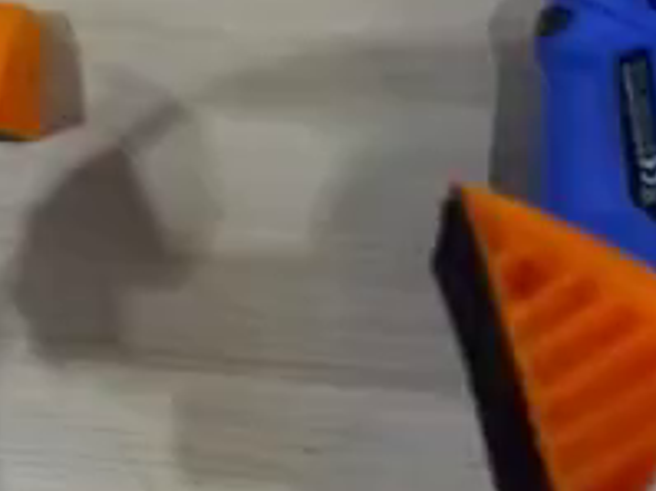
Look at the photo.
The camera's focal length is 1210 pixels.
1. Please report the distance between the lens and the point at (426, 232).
about 0.392 metres
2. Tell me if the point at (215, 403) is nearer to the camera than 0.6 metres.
yes
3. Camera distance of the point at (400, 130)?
about 0.390 metres
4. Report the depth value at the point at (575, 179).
about 0.357 metres
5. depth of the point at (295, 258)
about 0.388 metres
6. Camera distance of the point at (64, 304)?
about 0.381 metres
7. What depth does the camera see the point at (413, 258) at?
about 0.392 metres
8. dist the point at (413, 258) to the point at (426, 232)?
about 0.009 metres
